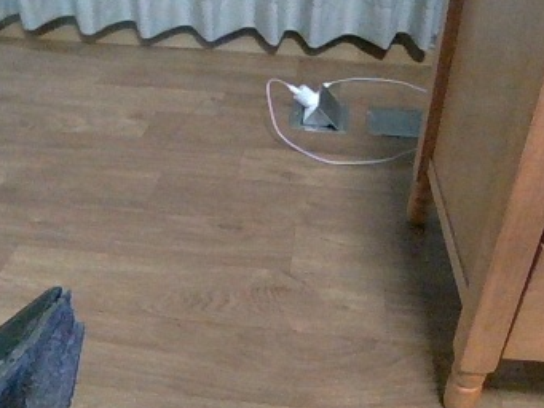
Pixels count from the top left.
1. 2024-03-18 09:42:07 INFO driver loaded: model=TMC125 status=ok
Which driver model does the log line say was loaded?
The log line says the driver model loaded was TMC125.
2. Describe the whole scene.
The view looks down at a room with a wood-look floor and a pale curtain hanging along the back. A white plug and cord are at an open floor outlet, with a wooden piece of furniture on the right. Something dark blue and green pokes in at the lower left corner.
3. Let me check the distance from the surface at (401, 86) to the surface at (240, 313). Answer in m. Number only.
0.81
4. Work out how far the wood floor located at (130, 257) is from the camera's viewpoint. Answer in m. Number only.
0.95
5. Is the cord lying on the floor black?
No, the cord is white.
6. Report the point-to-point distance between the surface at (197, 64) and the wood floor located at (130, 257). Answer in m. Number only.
0.71
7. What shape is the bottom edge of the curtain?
The bottom edge of the curtain is wavy.
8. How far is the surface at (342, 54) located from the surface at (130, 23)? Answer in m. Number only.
0.55
